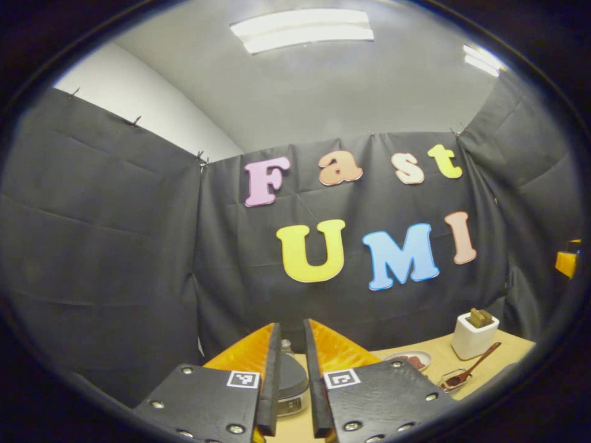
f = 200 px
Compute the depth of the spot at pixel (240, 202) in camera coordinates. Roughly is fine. 1.27m
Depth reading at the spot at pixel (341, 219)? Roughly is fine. 1.06m
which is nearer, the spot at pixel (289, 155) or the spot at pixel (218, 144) The spot at pixel (289, 155)
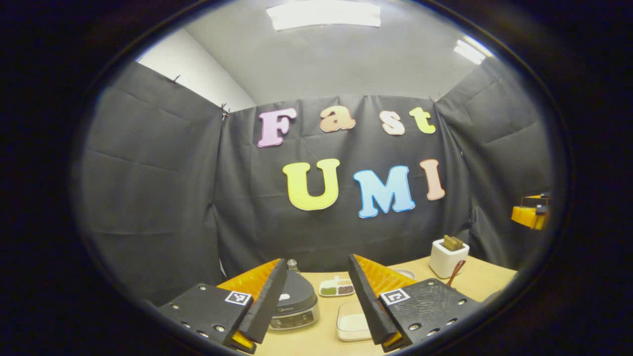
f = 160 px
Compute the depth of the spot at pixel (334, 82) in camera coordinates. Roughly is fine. 2.26m
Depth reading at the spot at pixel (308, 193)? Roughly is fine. 1.01m
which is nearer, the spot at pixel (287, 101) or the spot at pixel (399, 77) The spot at pixel (287, 101)
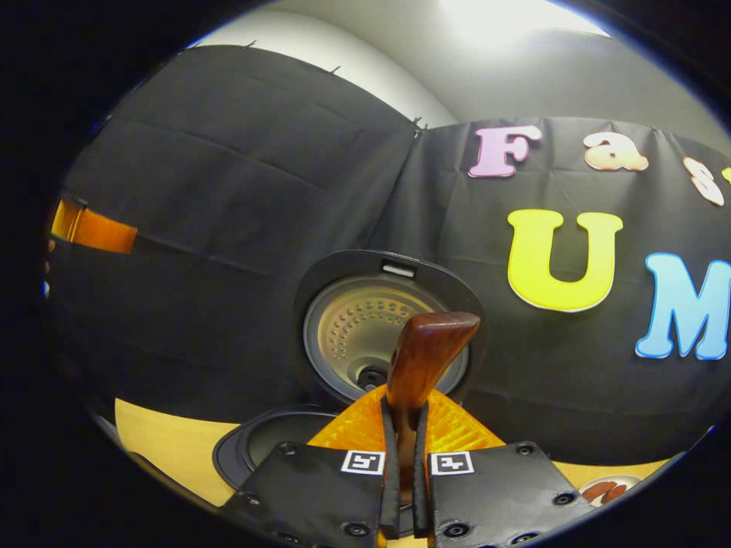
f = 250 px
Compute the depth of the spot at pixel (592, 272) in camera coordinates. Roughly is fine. 0.39m
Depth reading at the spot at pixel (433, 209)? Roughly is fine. 0.77m
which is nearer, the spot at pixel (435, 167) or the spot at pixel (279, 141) The spot at pixel (279, 141)
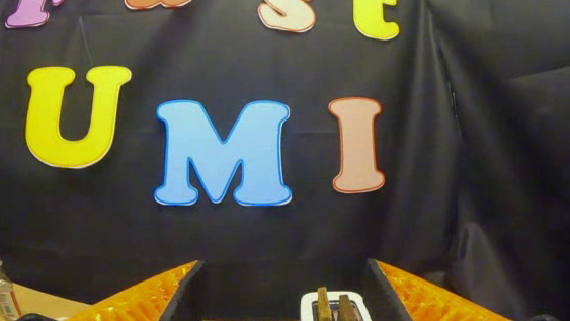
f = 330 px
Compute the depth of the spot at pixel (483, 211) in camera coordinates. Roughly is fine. 0.83m
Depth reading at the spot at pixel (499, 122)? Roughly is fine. 0.78m
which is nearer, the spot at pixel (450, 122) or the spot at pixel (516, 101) The spot at pixel (516, 101)
